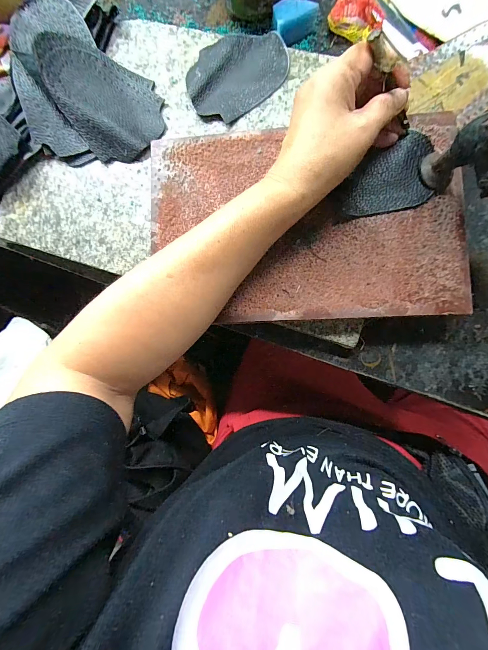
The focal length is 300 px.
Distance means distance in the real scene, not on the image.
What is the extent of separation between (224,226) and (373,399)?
41.4 cm

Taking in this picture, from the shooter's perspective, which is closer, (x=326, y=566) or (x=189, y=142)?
(x=326, y=566)

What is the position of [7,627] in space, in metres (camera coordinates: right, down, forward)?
(-0.088, 0.113, 0.111)

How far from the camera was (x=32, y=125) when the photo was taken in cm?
30.9

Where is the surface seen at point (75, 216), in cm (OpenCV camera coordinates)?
(-18.0, -11.6, 31.8)

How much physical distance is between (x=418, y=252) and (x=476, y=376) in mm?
132

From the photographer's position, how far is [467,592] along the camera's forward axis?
0.172 metres

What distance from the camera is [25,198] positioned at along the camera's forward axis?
32.8 cm

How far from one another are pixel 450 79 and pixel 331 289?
240 millimetres

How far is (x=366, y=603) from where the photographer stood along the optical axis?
15.5 centimetres

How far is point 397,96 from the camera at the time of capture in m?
0.223

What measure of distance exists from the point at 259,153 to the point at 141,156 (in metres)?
0.128

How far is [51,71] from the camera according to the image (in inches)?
11.33

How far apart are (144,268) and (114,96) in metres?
0.222

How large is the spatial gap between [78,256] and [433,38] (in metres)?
0.419

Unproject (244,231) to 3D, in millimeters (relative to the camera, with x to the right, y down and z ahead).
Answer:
(0, -69, 219)

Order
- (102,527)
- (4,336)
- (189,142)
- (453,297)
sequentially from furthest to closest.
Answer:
(4,336)
(189,142)
(453,297)
(102,527)

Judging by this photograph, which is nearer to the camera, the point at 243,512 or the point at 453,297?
the point at 243,512

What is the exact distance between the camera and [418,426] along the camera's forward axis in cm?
48.4

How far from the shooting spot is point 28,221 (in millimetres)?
324

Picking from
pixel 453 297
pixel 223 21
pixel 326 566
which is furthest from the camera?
pixel 223 21

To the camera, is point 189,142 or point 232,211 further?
point 189,142

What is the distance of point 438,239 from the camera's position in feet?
0.839
